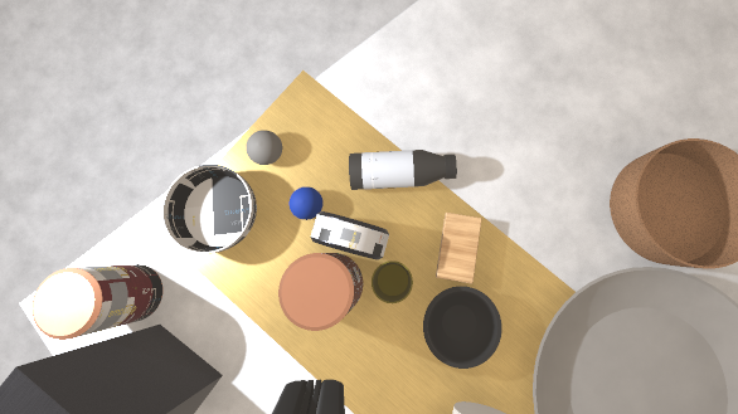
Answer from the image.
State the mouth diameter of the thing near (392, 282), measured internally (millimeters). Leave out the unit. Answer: 43
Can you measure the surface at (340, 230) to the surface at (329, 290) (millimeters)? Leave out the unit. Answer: 64
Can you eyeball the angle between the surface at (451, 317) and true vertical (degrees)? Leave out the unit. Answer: 89
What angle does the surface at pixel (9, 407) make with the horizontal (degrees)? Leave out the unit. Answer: 0
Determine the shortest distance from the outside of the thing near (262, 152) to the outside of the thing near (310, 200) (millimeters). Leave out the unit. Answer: 45
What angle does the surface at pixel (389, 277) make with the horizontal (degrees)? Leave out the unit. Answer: 0
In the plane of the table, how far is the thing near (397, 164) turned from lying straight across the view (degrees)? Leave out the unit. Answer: 2
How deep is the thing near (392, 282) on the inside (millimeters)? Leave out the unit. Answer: 36
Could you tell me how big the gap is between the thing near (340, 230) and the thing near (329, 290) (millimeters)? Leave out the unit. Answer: 6
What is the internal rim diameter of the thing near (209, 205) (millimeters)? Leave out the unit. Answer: 99
